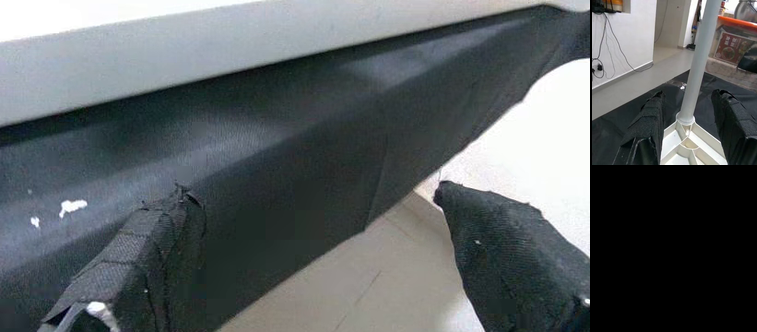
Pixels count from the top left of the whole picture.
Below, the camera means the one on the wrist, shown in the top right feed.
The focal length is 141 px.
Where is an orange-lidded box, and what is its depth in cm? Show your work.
Position in the image: (738, 41)
Edge pixels: (738, 62), (746, 21)
Span in pixels = √((746 − 738)² + (62 − 21)²) = 42 px
Real span ≈ 25.8 cm
Depth = focal length × real span / span in pixels = 141 × 25.8 / 42 = 86.6 cm
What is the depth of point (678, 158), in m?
0.301
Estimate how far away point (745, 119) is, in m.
0.067
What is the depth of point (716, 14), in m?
0.231
